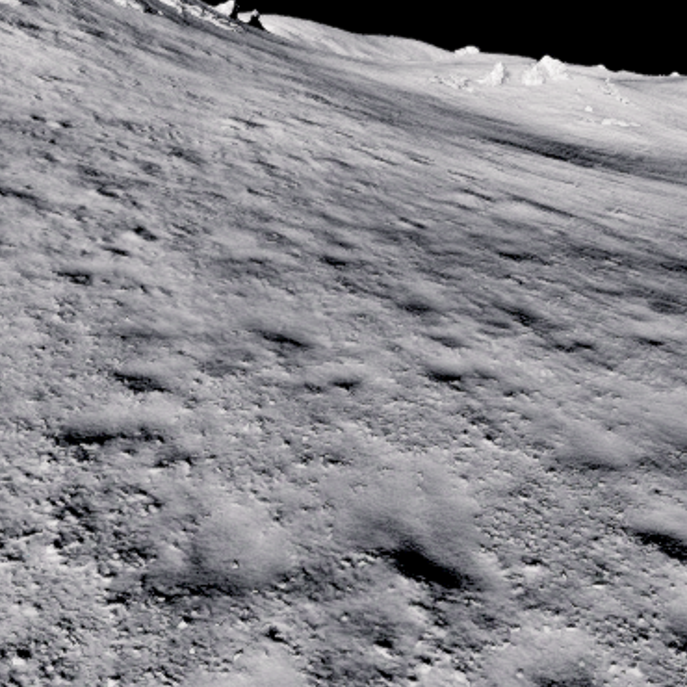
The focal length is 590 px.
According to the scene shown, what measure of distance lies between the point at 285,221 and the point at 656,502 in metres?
9.33

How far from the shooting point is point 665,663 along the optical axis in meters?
4.51

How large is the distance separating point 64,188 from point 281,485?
10002 mm

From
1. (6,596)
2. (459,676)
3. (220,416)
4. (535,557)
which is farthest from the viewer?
(220,416)

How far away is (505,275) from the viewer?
1156 centimetres

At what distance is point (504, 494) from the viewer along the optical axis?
6.02 m

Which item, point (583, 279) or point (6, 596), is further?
point (583, 279)

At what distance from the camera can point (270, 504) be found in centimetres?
578

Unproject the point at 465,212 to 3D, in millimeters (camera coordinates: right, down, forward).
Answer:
(3301, -3560, 15410)

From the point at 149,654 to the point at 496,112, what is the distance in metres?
52.0

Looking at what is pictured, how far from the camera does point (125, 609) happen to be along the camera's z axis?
4.83 metres

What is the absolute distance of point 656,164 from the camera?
34.8 metres

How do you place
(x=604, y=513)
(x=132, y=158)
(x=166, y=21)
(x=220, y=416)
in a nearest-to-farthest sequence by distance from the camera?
(x=604, y=513) → (x=220, y=416) → (x=132, y=158) → (x=166, y=21)

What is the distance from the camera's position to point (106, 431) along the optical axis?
655 centimetres

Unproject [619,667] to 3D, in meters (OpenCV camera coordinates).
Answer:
(2.06, 2.37, 4.49)

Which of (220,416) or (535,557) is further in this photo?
(220,416)

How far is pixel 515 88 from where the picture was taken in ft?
187

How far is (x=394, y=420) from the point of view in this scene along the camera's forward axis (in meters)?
7.00

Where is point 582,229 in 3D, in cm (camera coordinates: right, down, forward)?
(665, -318, 1545)

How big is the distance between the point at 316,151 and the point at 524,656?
17674 millimetres

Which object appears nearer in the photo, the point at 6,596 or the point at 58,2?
the point at 6,596

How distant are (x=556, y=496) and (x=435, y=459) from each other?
1.29 metres

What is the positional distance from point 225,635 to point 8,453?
288cm
